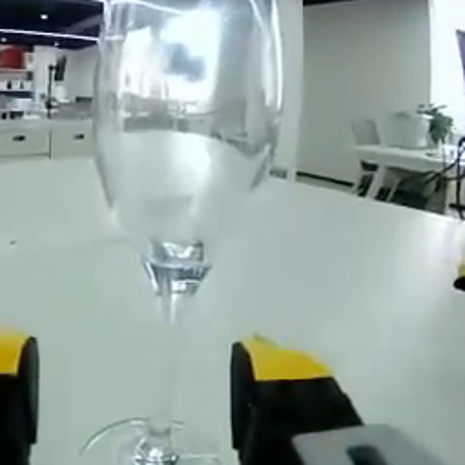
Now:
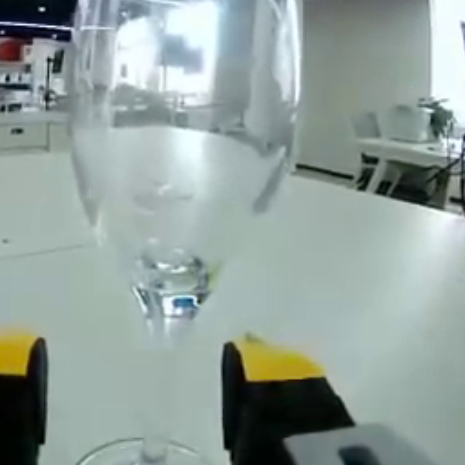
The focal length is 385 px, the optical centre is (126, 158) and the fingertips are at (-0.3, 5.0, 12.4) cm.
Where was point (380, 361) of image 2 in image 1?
[375, 354]
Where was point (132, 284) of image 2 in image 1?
[144, 261]
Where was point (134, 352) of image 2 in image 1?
[142, 334]
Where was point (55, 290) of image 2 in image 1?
[61, 286]
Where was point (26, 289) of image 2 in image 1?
[33, 285]
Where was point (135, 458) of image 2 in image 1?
[142, 433]
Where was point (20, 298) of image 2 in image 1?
[26, 295]
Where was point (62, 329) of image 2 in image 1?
[70, 320]
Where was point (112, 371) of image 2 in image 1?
[119, 356]
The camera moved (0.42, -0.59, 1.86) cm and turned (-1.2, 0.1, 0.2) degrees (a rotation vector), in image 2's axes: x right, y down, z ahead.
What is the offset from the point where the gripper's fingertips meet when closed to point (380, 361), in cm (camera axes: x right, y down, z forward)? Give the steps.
Match in image 1: (375, 354)
Lens distortion: too large to triangulate
Depth by eye ≈ 19.8 cm
Right of the camera ≈ 17.9 cm
Down from the camera ≈ 14.3 cm
Offset = (right, down, depth) − fingertips = (17.9, 14.3, 19.8) − (-0.3, 5.0, 12.4) = (18.2, 9.3, 7.4) cm
Would the fingertips close on that exact spot? no
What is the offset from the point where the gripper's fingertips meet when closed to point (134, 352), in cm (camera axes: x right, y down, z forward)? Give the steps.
Match in image 1: (142, 334)
Lens distortion: too large to triangulate
Depth by eye ≈ 23.6 cm
Right of the camera ≈ 0.5 cm
Down from the camera ≈ 13.1 cm
Offset = (right, down, depth) − fingertips = (0.5, 13.1, 23.6) − (-0.3, 5.0, 12.4) = (0.8, 8.1, 11.2) cm
Would the fingertips close on that exact spot? no
